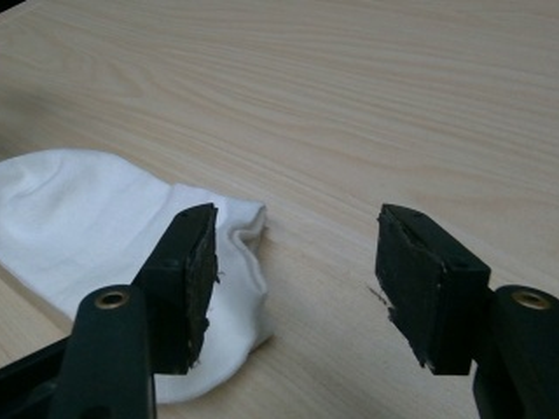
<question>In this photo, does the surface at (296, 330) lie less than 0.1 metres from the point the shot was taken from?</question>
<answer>No</answer>
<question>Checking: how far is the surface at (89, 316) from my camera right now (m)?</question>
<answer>0.065 metres</answer>
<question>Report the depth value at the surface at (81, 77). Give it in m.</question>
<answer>0.299 metres</answer>
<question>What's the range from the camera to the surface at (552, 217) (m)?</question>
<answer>0.170 metres</answer>
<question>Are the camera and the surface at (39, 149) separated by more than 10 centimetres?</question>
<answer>Yes</answer>
